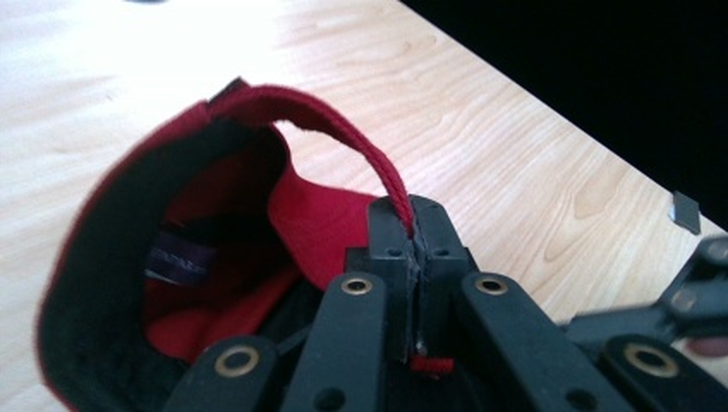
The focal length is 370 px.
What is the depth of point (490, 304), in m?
0.066
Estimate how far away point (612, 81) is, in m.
0.751
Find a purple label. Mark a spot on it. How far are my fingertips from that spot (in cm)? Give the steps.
Where the fingertips would meet: pixel (397, 212), depth ≈ 11.2 cm
Purple label: pixel (181, 260), depth ≈ 15.0 cm
Forward = object depth - fingertip depth = 15.0 - 11.2 = 3.8 cm
Right of the fingertips ≈ -8.4 cm
Down from the fingertips ≈ 2.0 cm
Straight-line distance = √(forward² + right² + down²) = √(3.8² + (-8.4)² + 2.0²) = 9.4 cm
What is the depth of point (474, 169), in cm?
27.9
